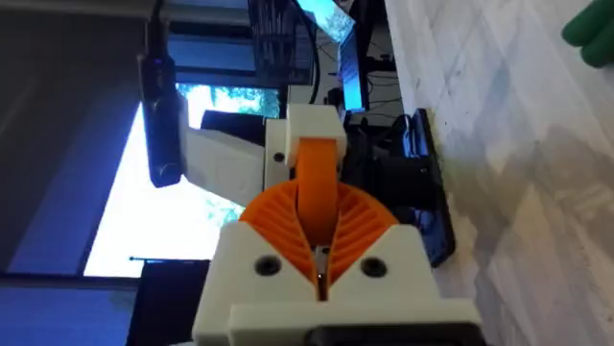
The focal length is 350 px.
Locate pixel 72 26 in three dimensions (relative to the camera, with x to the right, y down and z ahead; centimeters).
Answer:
(-276.4, -163.9, 405.3)

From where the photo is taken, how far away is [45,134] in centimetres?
337.7

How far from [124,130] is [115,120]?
0.155 m

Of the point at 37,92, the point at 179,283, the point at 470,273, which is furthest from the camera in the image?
the point at 37,92

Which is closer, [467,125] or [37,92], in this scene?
[467,125]

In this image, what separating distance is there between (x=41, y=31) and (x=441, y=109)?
4.995 m

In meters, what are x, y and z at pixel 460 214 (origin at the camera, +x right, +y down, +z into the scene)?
(0.157, 0.049, 0.367)

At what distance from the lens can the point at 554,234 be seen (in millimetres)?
234

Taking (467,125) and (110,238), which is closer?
(467,125)

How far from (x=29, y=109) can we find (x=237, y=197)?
4.230 m

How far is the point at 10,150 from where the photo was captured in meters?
3.254

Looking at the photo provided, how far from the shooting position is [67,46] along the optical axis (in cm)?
391.0

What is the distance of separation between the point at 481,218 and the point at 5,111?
4.476 metres

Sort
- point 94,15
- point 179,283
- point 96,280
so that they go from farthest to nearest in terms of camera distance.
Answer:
point 94,15, point 96,280, point 179,283

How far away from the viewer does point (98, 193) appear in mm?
3157

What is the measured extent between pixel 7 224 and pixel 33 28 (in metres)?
2.375

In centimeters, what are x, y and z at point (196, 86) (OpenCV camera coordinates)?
(-143.9, -102.6, 439.2)

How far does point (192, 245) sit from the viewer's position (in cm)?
306.2

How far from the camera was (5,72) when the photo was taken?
3652 millimetres

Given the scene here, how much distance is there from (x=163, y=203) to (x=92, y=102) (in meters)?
1.409

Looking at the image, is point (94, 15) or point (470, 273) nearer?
point (470, 273)

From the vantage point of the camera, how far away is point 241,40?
4.729m

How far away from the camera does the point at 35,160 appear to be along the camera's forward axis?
10.616ft
